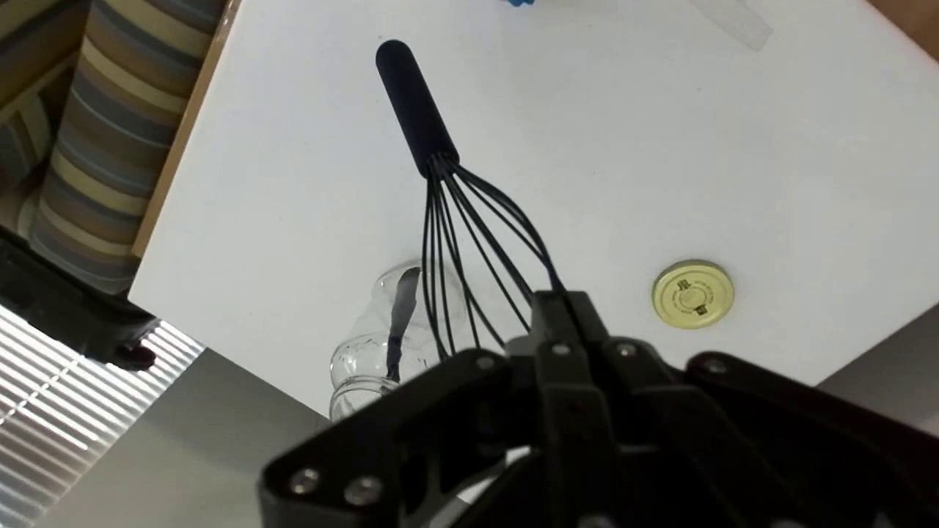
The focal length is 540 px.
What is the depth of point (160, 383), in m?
1.037
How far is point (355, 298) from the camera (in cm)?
54.5
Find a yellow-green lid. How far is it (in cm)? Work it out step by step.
Pixel: (692, 290)
Opposite edges: (652, 294), (733, 294)
Size in the image = 733 − 652 = 81 px
True size ≈ 6.8 cm
Distance = focal length × true size / size in the image = 540 × 6.8 / 81 = 45.3 cm
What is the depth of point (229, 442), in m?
0.996
